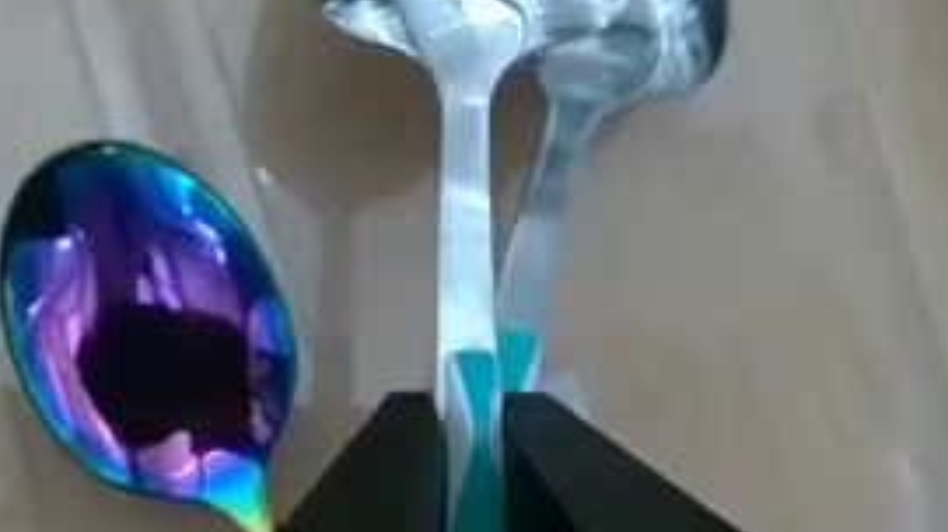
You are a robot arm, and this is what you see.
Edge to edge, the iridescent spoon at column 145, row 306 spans 0.033 meters.
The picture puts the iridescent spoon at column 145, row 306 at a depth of 0.124 meters.
